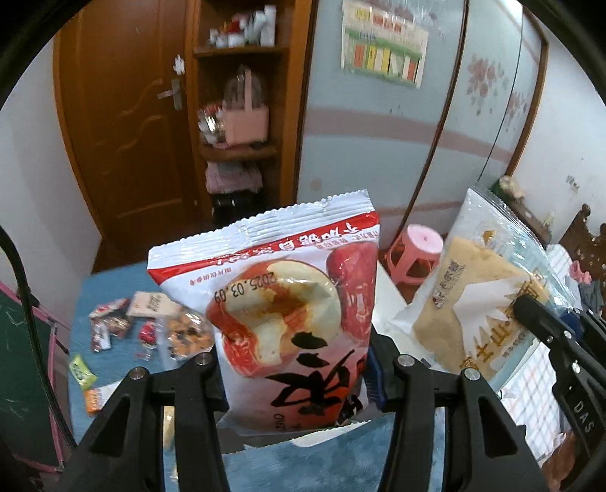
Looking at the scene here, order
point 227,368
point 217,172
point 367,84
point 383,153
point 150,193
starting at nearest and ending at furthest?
point 227,368 < point 367,84 < point 383,153 < point 217,172 < point 150,193

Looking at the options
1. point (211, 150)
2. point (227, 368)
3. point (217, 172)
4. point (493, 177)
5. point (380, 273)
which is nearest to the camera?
point (227, 368)

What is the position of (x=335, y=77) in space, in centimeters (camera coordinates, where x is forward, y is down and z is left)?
(61.0, -60.6, -11.4)

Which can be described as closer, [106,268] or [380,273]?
[380,273]

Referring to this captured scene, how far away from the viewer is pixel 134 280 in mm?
422

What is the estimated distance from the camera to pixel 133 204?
4.097 feet

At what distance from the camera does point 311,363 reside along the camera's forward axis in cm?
6.8

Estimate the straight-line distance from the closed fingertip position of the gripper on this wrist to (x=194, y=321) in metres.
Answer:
0.296

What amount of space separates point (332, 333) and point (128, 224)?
1.790 m

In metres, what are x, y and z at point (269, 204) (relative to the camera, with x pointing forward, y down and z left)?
(1.079, -0.250, 0.150)

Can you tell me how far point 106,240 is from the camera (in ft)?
4.280

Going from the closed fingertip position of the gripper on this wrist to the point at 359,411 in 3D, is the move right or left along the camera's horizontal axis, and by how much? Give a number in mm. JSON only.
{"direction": "right", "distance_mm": 23}

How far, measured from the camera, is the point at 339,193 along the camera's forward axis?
3.355ft

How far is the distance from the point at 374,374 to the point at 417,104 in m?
1.106

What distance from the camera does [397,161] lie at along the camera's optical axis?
985mm

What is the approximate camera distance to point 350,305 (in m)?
0.071

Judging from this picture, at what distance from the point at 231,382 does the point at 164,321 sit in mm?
360

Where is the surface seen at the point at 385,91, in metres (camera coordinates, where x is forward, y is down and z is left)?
(0.694, -0.643, -0.329)

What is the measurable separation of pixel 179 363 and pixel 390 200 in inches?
47.61

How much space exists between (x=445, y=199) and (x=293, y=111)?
126.4 centimetres

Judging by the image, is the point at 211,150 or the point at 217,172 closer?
the point at 211,150

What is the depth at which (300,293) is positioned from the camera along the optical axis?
0.068 meters

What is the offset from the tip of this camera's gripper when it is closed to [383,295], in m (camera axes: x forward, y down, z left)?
(0.275, 0.036, -0.150)

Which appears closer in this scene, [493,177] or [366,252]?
[366,252]

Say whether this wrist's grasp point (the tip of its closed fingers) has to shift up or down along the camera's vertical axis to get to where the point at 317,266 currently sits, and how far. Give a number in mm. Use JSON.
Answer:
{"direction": "up", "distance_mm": 32}

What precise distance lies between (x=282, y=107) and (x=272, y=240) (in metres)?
0.767

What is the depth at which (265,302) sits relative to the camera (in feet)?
0.223
